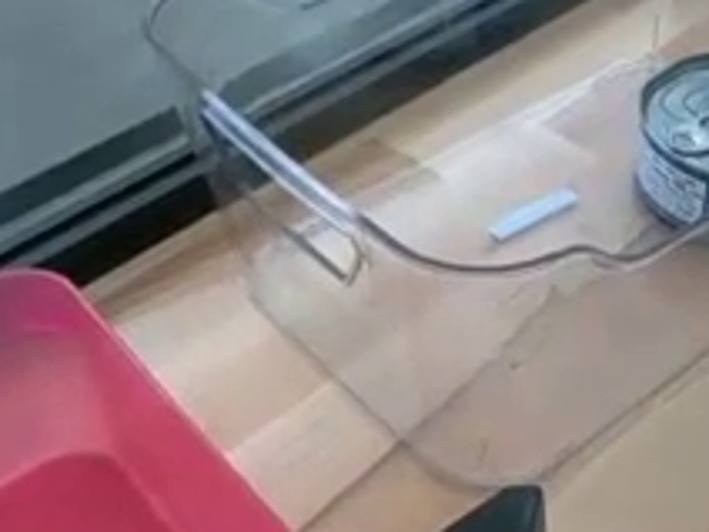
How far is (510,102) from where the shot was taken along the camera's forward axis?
0.480 metres

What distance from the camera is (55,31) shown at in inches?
86.69

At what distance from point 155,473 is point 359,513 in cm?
6.0

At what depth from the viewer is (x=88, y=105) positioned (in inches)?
79.84

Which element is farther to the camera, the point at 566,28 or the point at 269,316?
the point at 566,28

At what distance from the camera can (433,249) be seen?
41.8 centimetres

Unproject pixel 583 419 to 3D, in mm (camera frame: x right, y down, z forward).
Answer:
(75, 51, 351)

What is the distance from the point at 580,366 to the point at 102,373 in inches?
5.94

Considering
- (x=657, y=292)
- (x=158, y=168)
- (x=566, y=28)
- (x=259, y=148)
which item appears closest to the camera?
(x=259, y=148)

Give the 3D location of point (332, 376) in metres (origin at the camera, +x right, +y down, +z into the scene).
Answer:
(-0.006, 0.038, 0.377)

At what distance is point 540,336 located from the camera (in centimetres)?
33.1

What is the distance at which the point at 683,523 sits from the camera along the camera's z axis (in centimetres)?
31.7

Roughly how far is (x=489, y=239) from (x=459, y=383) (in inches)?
3.35

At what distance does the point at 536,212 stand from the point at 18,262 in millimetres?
185

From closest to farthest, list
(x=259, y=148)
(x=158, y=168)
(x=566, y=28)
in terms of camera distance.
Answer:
(x=259, y=148) → (x=158, y=168) → (x=566, y=28)

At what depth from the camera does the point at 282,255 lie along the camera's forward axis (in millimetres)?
373

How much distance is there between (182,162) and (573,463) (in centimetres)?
19.4

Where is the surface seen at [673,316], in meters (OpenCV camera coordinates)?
(0.115, 0.018, 0.379)

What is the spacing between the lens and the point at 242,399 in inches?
14.69

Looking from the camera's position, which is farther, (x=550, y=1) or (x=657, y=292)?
(x=550, y=1)

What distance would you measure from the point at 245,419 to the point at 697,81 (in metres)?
0.219

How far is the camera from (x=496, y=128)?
46.6 cm
